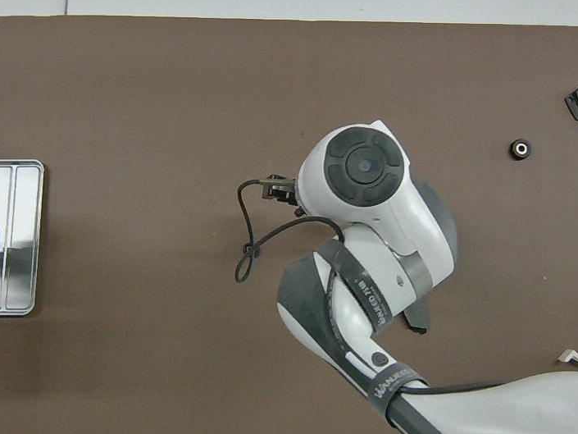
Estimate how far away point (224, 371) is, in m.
0.85
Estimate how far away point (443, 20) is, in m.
0.94
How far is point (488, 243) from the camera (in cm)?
88.5
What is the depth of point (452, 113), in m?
0.91
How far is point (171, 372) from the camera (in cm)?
85.0
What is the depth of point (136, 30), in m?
0.92
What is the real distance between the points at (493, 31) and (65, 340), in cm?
84.5
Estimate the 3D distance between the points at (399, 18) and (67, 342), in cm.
74.0
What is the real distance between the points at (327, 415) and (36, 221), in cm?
53.8
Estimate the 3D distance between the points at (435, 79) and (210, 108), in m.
0.37
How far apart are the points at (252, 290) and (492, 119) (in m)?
0.47
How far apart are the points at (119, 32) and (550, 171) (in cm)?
73.5
